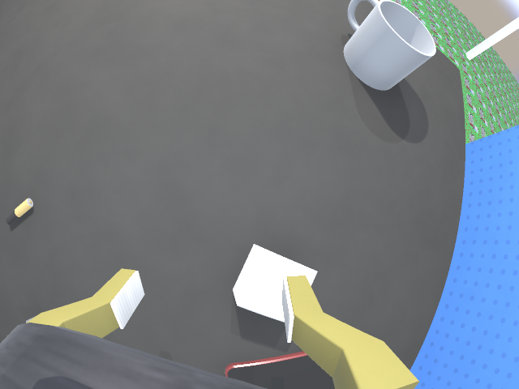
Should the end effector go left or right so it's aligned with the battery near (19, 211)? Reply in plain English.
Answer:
Left!
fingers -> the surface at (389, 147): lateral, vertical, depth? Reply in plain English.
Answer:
Approximately 17.8 centimetres right, 5.4 centimetres up and 17.1 centimetres forward.
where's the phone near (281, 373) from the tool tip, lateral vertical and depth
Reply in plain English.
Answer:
It's 4.5 centimetres right, 15.3 centimetres down and 5.5 centimetres forward.
